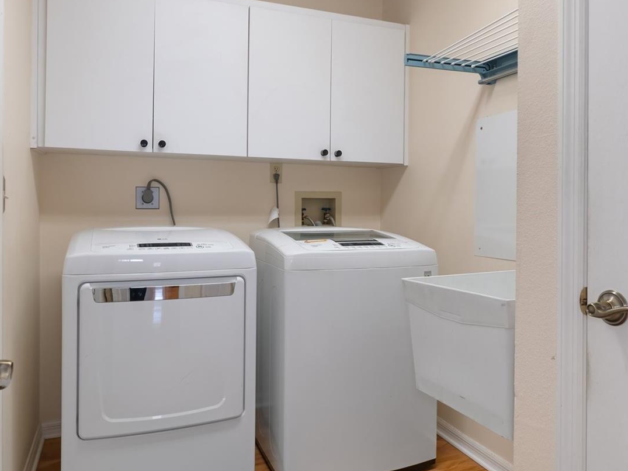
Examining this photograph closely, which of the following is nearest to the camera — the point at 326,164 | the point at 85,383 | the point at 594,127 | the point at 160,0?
the point at 594,127

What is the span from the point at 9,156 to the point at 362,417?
62.3 inches

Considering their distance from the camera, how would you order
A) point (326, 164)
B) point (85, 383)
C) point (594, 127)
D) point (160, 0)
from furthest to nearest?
point (326, 164) → point (160, 0) → point (85, 383) → point (594, 127)

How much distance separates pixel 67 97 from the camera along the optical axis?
6.71 ft

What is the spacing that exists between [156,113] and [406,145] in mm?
1273

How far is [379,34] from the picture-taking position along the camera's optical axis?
8.31 feet

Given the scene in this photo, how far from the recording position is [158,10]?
7.05 feet

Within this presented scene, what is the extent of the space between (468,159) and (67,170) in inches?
73.2

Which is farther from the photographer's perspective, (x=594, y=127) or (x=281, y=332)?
(x=281, y=332)

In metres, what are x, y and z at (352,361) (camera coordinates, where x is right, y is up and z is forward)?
(0.16, -0.50, 2.00)

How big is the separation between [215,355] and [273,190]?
1076 mm

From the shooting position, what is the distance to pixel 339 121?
8.13 feet

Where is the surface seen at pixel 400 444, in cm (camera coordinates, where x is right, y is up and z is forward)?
(36, -87, 208)

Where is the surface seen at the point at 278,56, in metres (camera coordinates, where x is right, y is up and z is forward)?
(-0.17, 0.86, 2.35)

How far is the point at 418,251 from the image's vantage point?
2087 mm

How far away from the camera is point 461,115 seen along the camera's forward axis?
224cm

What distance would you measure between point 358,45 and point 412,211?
90 cm

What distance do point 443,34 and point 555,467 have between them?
1946 mm

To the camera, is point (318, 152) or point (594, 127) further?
point (318, 152)

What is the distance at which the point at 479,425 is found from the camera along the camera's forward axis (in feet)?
7.29

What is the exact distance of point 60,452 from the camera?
225 centimetres

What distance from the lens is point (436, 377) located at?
1.35m
